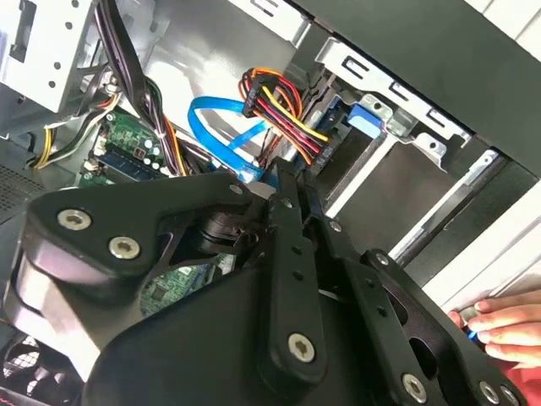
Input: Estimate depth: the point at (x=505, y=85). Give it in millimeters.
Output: 142 mm
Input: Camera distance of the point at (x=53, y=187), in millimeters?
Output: 331 mm
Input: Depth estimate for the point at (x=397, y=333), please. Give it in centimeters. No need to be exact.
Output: 8 cm
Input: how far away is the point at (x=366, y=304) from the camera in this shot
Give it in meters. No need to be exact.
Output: 0.09 m
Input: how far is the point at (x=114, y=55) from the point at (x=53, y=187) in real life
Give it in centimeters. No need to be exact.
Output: 19 cm
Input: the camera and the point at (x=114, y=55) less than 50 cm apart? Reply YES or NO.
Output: YES
